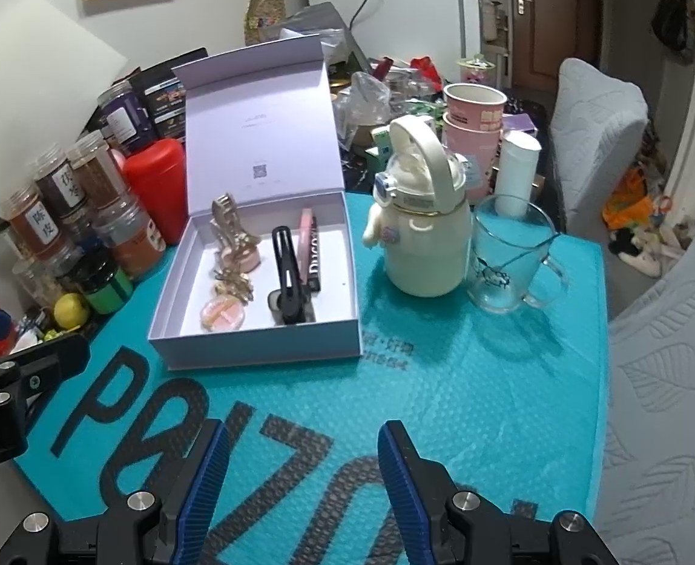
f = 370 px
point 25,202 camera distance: 35.6 centimeters.
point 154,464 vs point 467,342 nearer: Point 154,464.
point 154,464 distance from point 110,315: 26.0 centimeters.
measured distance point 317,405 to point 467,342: 17.1 centimeters.
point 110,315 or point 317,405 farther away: Point 110,315.
